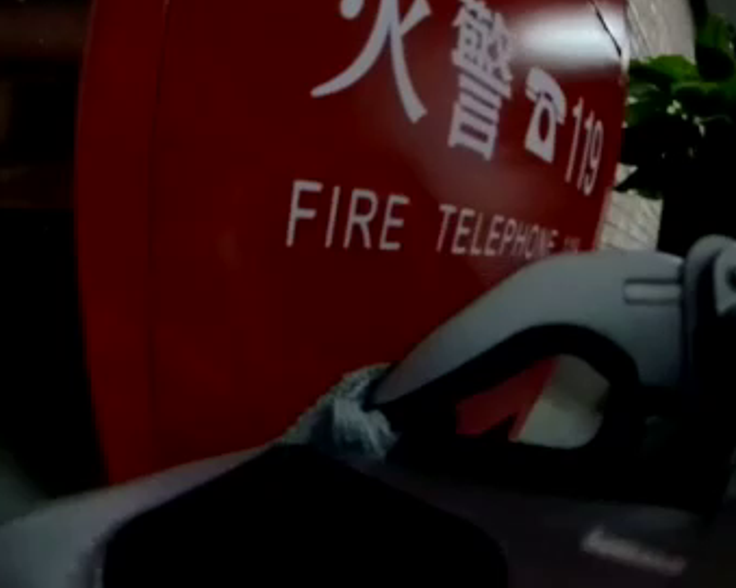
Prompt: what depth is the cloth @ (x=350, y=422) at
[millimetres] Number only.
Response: 103

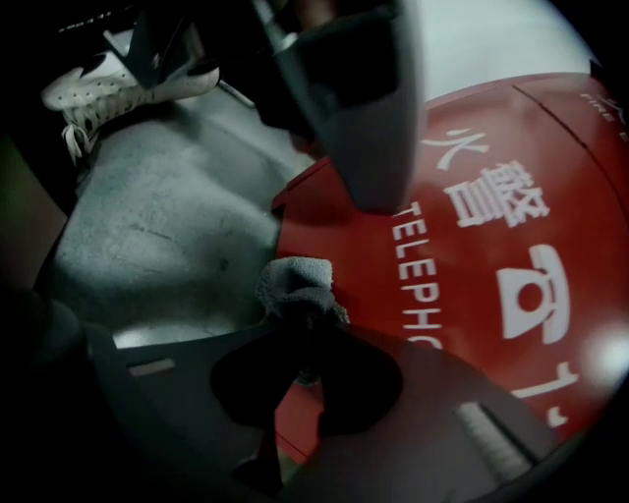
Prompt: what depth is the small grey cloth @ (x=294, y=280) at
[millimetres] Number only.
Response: 126

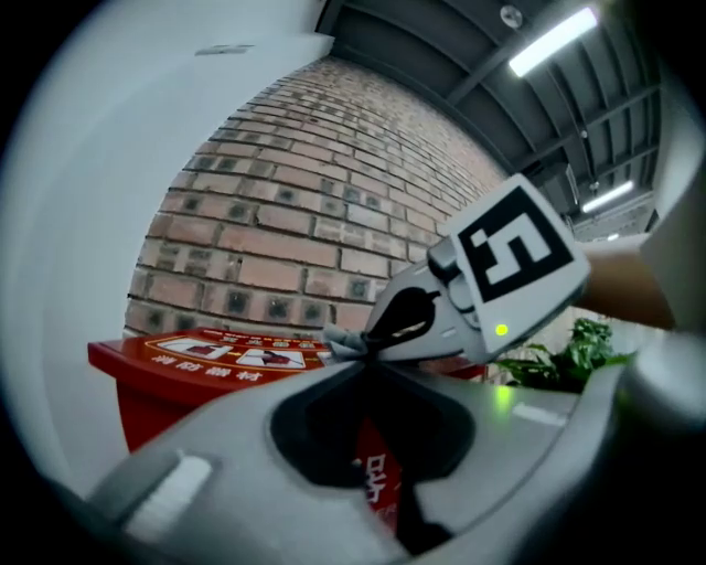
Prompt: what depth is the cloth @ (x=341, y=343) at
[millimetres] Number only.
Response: 166

